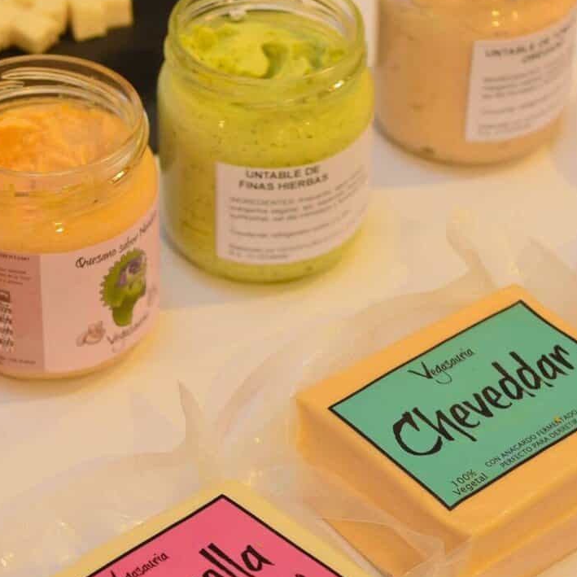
The glass jar with green herb spread at (265,127) appears at a camera distance of 817 mm.
